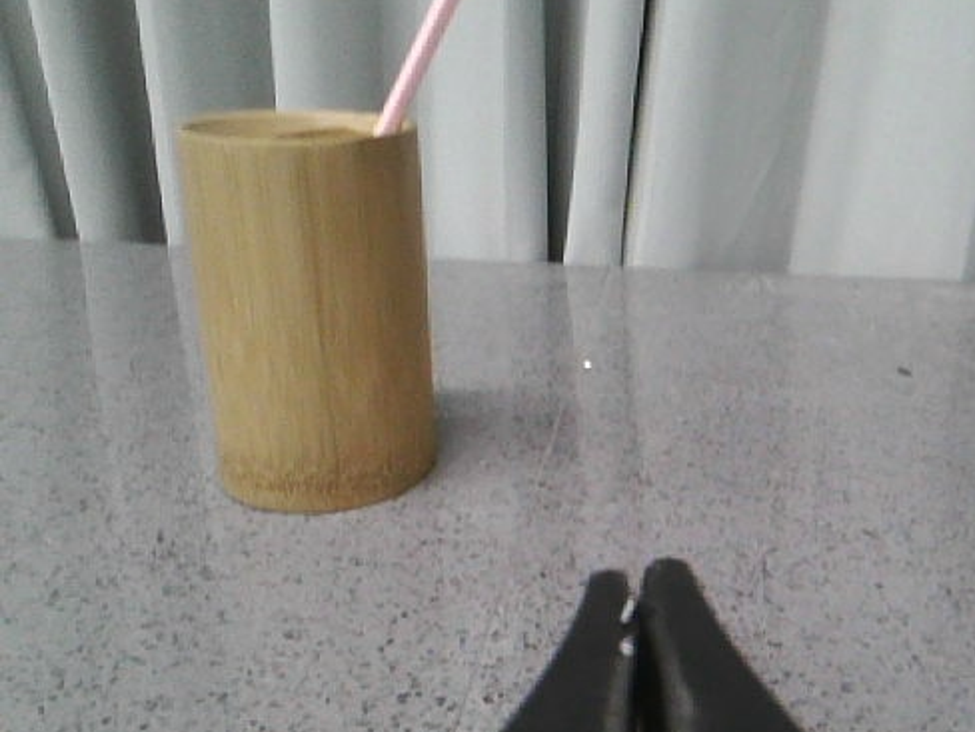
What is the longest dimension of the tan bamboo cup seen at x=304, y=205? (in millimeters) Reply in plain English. Measured end to end, the tan bamboo cup seen at x=304, y=205 is approximately 150 mm.
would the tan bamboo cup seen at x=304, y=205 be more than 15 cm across nope
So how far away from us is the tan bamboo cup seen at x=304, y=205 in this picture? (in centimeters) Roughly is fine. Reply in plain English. The tan bamboo cup seen at x=304, y=205 lies at roughly 31 cm from the camera.
